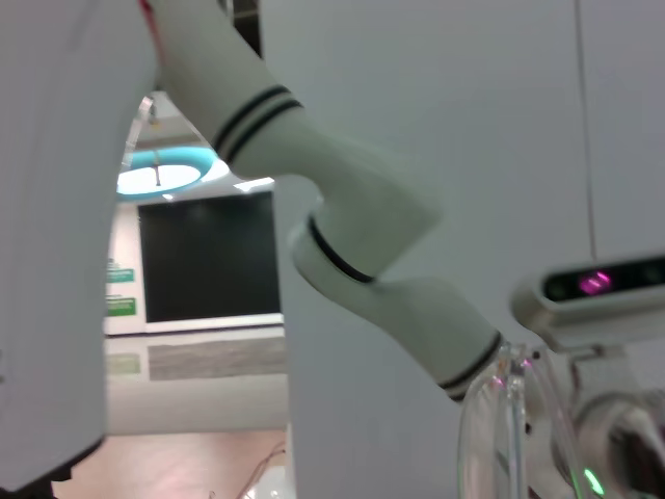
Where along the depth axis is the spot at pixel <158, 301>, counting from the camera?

Around 155.8 in

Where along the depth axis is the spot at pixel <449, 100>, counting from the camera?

Around 29.5 in

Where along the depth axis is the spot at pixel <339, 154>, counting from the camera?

Around 16.2 in

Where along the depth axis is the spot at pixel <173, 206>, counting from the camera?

Around 153.7 in

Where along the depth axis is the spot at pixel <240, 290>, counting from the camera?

Around 149.9 in

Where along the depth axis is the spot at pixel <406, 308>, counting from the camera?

Around 17.7 in

